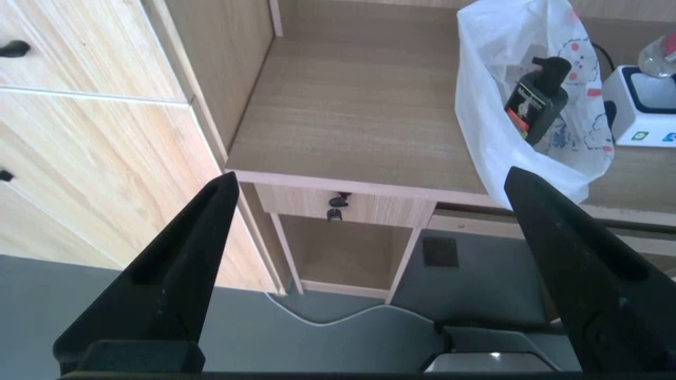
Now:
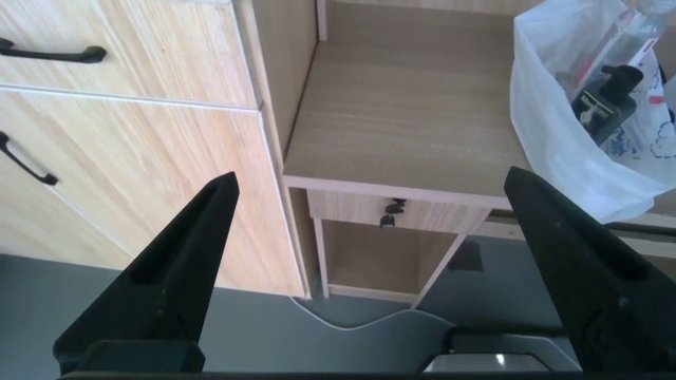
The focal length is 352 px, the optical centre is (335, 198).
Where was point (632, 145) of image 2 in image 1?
[572, 137]
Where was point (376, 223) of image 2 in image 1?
[325, 216]
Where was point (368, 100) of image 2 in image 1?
[317, 95]
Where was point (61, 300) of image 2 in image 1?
[39, 297]
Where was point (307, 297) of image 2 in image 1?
[281, 293]
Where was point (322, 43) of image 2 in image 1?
[278, 39]
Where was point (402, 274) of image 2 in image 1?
[375, 270]
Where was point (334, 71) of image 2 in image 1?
[287, 66]
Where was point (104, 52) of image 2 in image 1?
[27, 46]
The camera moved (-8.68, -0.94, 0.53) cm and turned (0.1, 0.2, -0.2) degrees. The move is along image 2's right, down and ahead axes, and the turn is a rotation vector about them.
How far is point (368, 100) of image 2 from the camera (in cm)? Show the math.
Same point in image 1: (317, 95)
Lens distortion: small
Corrected for the turn = (317, 95) rotated by (-0.1, -0.2, 0.2) degrees = (316, 96)
Shift in x = 316 - 368 = -52 px
Pixels from centre = 316 - 335 = -19 px
Depth = (focal length * move right - pixels from centre * move ahead) / shift = (352 * (-8.68) - (-19) * 0.53) / (-52) = (-3055.36 - (-10.07)) / (-52) = -3045.29 / (-52) = 58.6 cm
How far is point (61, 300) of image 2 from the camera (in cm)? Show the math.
Same point in image 1: (39, 297)
Lens distortion: small
Corrected for the turn = (39, 297) rotated by (-0.1, -0.2, 0.2) degrees = (36, 297)
Shift in x = 36 - 61 = -25 px
Pixels from centre = 36 - 335 = -299 px
Depth = (focal length * move right - pixels from centre * move ahead) / shift = (352 * (-8.68) - (-299) * 0.53) / (-25) = (-3055.36 - (-158.47)) / (-25) = -2896.89 / (-25) = 115.9 cm
